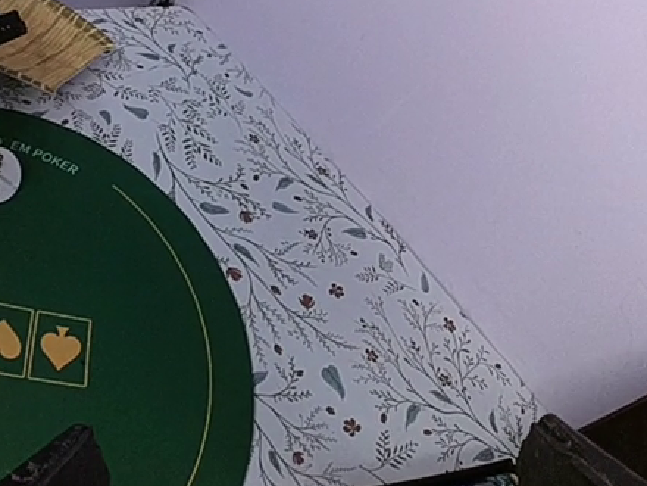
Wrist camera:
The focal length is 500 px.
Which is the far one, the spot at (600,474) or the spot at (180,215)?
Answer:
Of the spot at (600,474) and the spot at (180,215), the one with the larger depth is the spot at (180,215).
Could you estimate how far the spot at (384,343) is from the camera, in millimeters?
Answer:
From where the picture was taken, the spot at (384,343) is about 487 millimeters away.
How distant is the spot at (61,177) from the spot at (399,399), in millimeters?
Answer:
Going straight from the spot at (399,399) to the spot at (61,177) covers 372 millimeters.
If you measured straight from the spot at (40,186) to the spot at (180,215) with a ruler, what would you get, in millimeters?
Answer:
Going straight from the spot at (40,186) to the spot at (180,215) covers 134 millimeters.
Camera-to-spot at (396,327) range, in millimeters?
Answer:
The spot at (396,327) has a depth from the camera of 509 millimeters.
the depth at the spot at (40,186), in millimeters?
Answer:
The spot at (40,186) appears at a camera distance of 392 millimeters.
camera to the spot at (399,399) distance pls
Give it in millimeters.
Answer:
Along the camera's viewing axis, the spot at (399,399) is 453 millimeters out.
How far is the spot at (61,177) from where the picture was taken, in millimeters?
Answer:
The spot at (61,177) has a depth from the camera of 409 millimeters.
